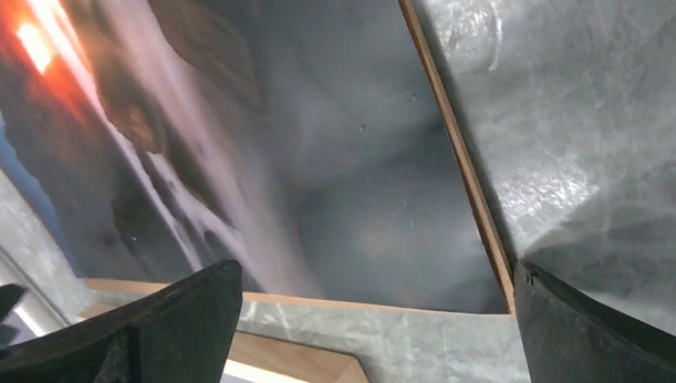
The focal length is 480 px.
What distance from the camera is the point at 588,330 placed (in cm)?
8.6

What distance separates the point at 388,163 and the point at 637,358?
96mm

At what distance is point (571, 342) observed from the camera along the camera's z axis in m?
0.094

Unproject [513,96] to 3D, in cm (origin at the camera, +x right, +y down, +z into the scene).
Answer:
(4.5, -2.4, 11.8)

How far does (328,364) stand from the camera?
23.5 cm

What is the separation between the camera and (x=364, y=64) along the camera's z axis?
140 mm

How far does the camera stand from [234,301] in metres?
0.144

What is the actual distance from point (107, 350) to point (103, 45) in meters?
0.177

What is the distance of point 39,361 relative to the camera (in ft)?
0.245

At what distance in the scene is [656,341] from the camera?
7.7 centimetres

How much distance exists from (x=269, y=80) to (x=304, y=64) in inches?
0.73

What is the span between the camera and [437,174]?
0.143m

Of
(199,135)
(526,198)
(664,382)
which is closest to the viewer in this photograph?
(664,382)

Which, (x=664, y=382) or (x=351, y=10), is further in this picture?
(x=351, y=10)

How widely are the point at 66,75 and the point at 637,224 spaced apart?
265 mm

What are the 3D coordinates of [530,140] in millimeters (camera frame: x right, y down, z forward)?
(51, -14, 121)

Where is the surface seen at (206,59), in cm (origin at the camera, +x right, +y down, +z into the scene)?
(-4.7, -4.8, 18.3)

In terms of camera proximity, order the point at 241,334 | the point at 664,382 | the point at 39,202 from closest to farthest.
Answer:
1. the point at 664,382
2. the point at 241,334
3. the point at 39,202

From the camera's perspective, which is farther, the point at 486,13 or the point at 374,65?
the point at 374,65

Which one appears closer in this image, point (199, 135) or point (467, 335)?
point (467, 335)

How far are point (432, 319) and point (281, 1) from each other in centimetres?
12.5

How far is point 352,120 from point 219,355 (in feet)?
0.260

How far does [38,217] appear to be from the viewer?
436 mm
